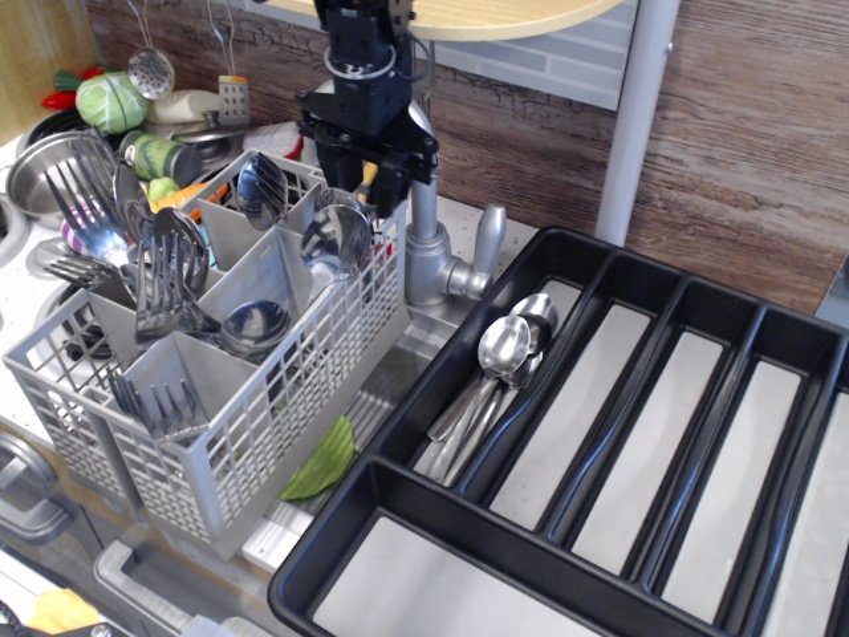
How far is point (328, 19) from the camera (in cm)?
44.1
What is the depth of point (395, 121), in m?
0.500
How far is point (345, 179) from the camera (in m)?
0.550
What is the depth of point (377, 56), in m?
0.449
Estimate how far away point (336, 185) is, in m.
0.542
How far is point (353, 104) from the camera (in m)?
0.480
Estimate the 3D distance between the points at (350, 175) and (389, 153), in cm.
5.9
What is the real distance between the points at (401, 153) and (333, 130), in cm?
5.0
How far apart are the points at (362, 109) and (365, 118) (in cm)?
0.6
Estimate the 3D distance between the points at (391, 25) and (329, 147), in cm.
10.3
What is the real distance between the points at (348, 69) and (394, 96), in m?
0.043
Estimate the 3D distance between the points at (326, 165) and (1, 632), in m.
0.345
